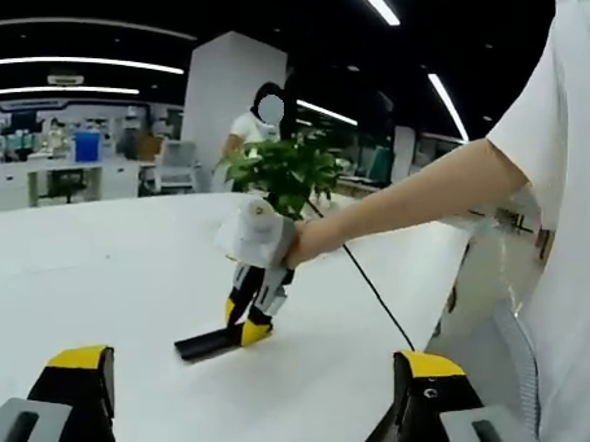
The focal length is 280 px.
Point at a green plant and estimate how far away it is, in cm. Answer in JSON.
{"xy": [293, 167], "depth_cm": 74.8}
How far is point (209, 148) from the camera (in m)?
3.106
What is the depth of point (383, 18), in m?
1.850
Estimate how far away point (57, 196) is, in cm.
261.4
